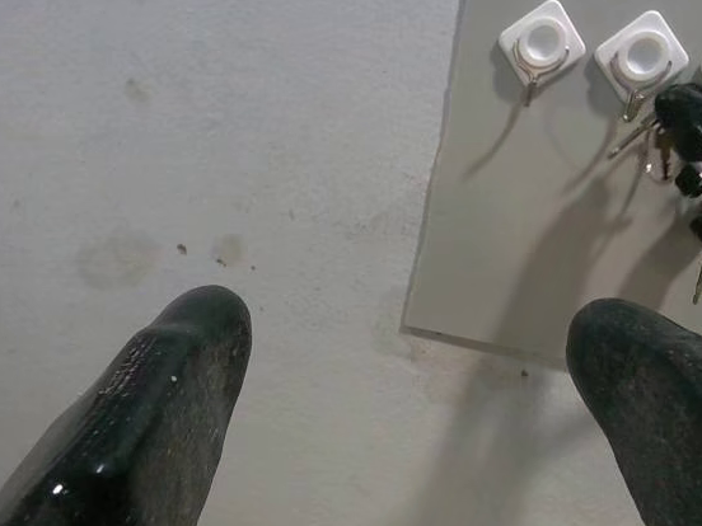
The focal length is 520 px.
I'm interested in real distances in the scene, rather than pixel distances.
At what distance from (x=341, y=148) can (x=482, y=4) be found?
0.13 metres

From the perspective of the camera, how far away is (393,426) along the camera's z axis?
1.284 ft

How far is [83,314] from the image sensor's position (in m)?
0.43

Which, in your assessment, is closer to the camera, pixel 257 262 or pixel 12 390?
pixel 257 262

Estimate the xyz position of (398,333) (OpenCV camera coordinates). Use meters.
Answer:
(0.035, 0.053, 0.378)

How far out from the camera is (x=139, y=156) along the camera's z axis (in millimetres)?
399

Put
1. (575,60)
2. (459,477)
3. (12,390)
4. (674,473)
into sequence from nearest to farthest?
(674,473)
(575,60)
(459,477)
(12,390)

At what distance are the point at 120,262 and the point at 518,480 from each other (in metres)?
0.35

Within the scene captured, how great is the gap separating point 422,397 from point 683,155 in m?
0.23

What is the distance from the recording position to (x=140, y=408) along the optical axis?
0.06m

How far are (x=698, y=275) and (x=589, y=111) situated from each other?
12.8 cm

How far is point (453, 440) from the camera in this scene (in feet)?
1.26

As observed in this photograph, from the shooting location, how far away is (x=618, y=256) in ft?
1.09

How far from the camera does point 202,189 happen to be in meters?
0.39

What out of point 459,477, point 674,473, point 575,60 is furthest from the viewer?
point 459,477

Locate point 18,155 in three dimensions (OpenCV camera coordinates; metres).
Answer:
(-0.264, -0.085, 0.422)

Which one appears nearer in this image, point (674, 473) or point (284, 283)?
point (674, 473)

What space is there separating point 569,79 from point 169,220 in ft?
0.98

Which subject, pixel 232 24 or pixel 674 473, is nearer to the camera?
pixel 674 473

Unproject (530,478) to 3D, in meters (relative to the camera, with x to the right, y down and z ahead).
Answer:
(0.135, 0.162, 0.375)

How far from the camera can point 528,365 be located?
0.36m

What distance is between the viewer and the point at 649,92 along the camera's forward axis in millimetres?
310

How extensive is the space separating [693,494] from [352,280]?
31.7cm
